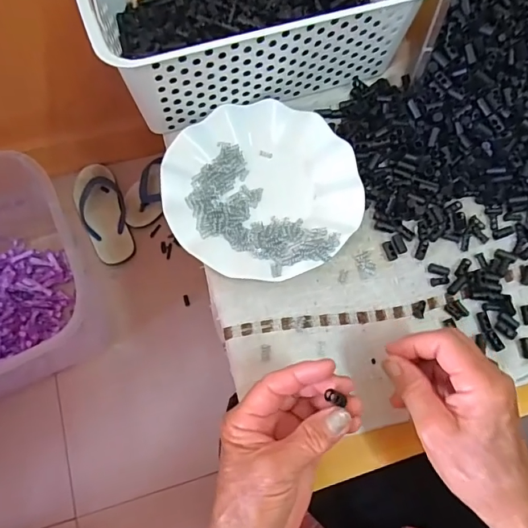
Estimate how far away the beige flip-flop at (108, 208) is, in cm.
94.6
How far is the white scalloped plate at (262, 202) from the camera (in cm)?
42.5
